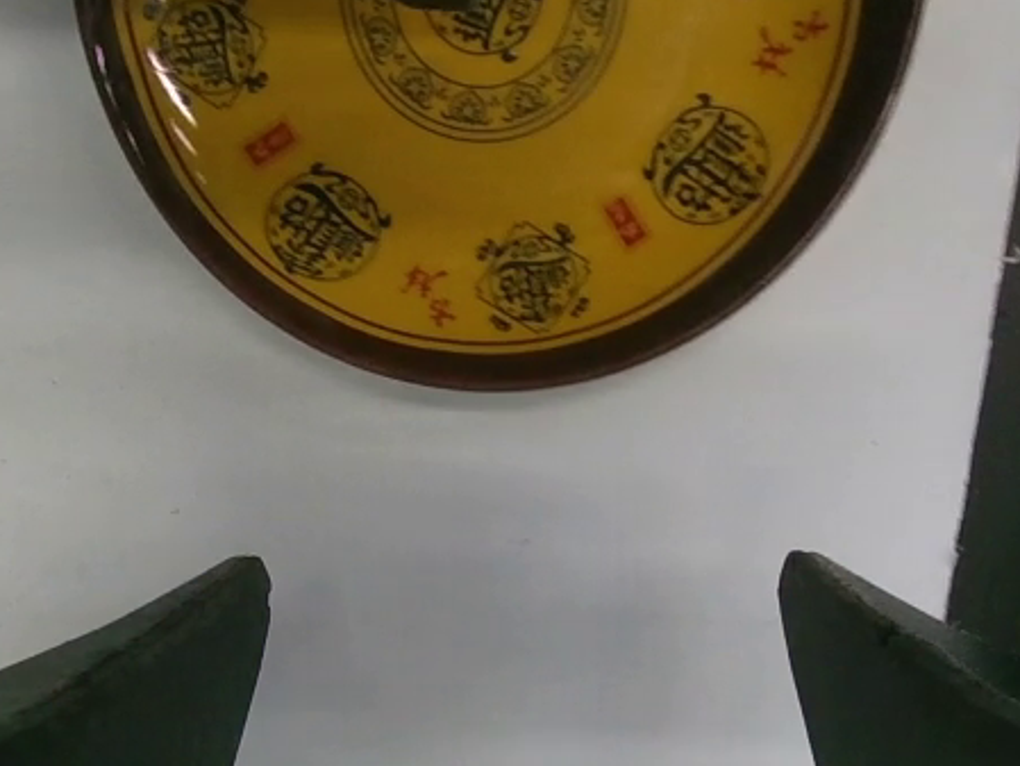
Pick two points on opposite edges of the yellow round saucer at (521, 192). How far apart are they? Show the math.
Real size: about 13.4 cm
Edge pixels: (128, 154), (864, 154)
Size in pixels = 864 - 128 = 736 px
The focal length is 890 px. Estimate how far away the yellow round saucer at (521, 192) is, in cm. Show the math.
Depth = focal length * real size / size in pixels = 890 * 13.4 / 736 = 16.2 cm
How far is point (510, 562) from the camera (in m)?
0.20
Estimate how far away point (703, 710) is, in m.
0.21
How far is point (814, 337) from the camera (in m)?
0.19
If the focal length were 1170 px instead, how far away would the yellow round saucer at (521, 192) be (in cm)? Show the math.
Depth = focal length * real size / size in pixels = 1170 * 13.4 / 736 = 21.3 cm
